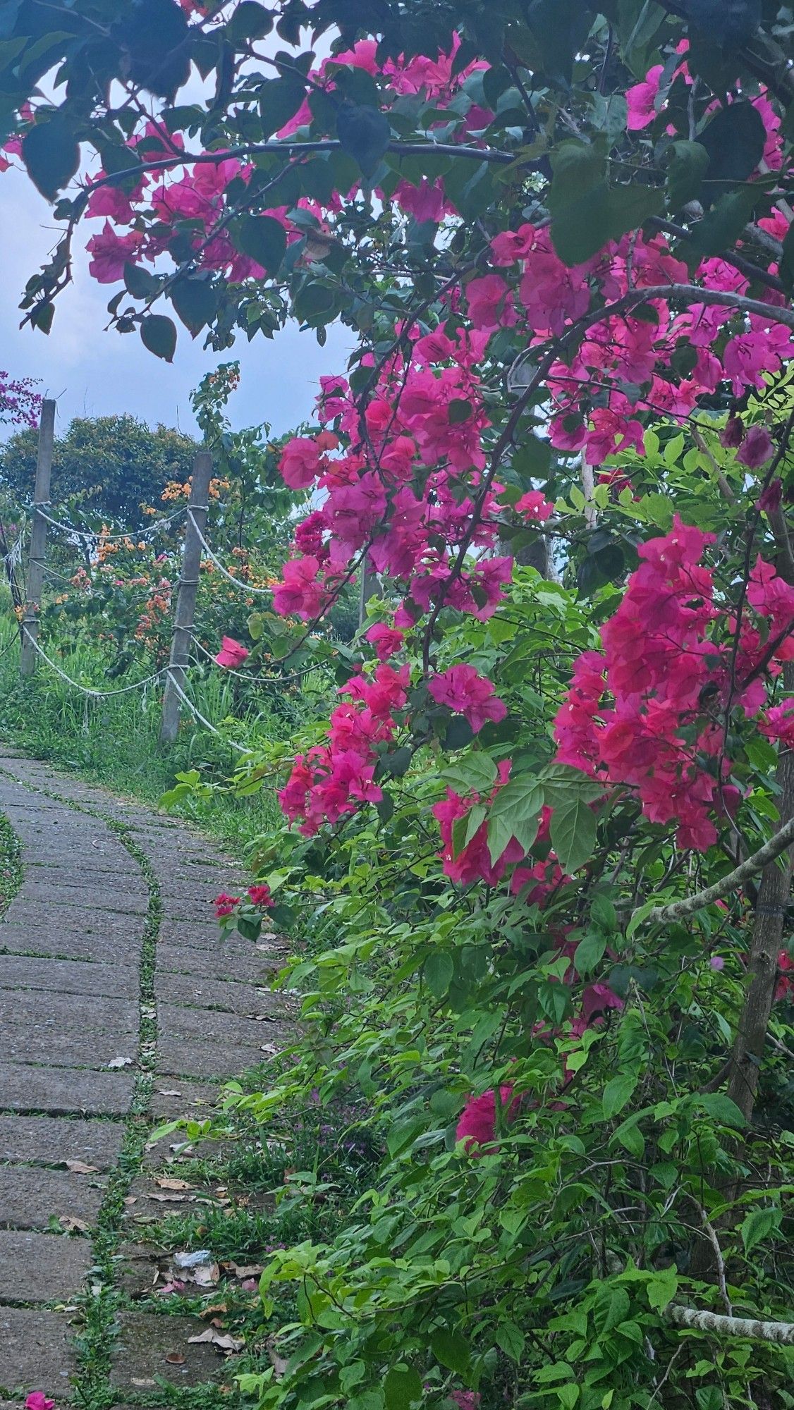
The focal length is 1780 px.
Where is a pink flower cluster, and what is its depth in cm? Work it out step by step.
Location: (398, 485)
Edges: (316, 615), (440, 330)
Size in the image = √((440 − 316)² + (615 − 330)²) = 311 px
True size ≈ 42.2 cm
Depth = focal length × true size ÷ size in the image = 1780 × 42.2 ÷ 311 = 241.5 cm
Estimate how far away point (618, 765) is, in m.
2.102
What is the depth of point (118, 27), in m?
1.818
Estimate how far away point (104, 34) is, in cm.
182.6
